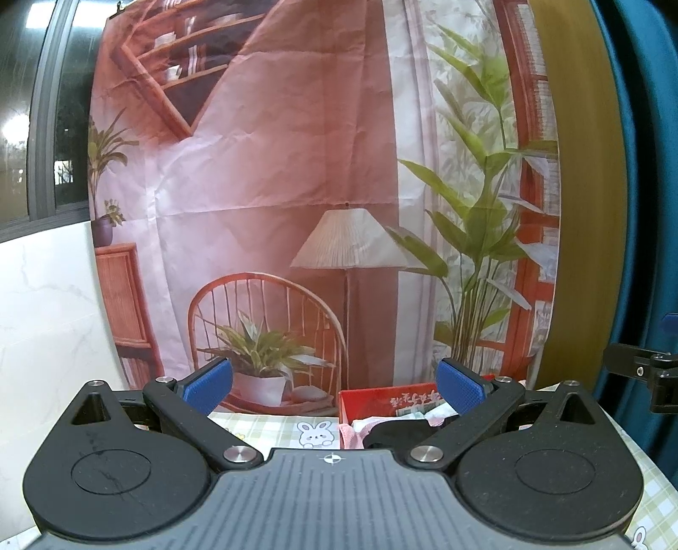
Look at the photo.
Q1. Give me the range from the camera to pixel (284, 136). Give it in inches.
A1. roughly 23 inches

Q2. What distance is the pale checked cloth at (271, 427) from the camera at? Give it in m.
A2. roughly 0.61 metres

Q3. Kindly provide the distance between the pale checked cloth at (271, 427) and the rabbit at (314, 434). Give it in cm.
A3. roughly 9 centimetres

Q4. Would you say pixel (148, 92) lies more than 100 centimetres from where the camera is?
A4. no

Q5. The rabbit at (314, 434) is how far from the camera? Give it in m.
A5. roughly 0.59 metres

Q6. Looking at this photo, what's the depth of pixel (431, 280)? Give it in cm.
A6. roughly 64 centimetres

